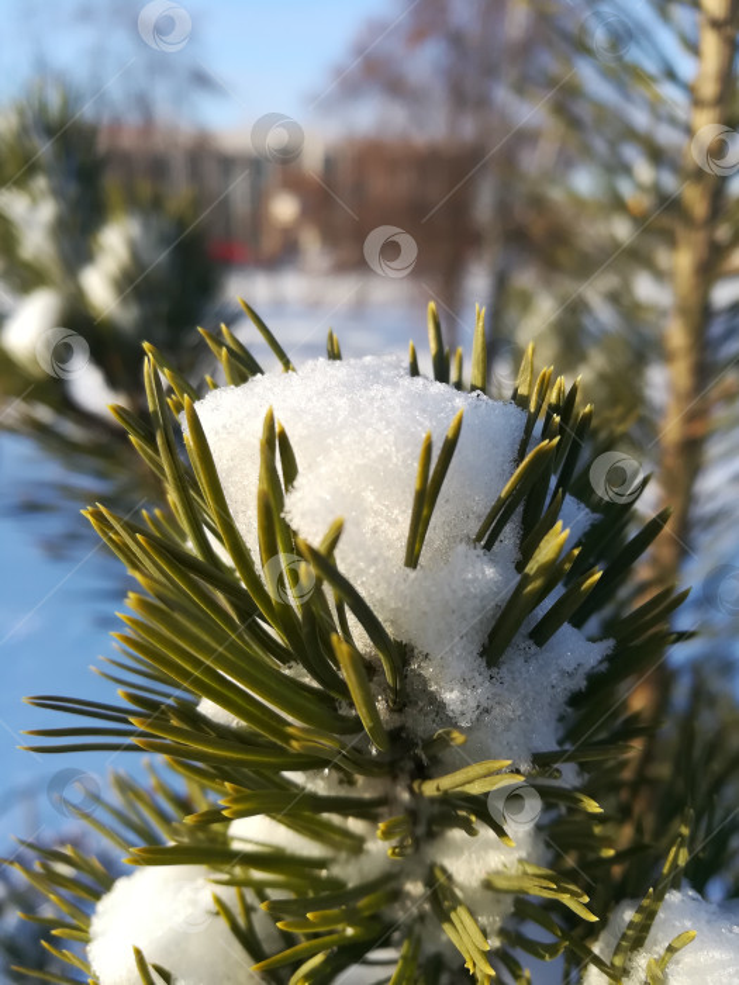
The clump of white snow at <375, 510> sits 193 millimetres from the camera.
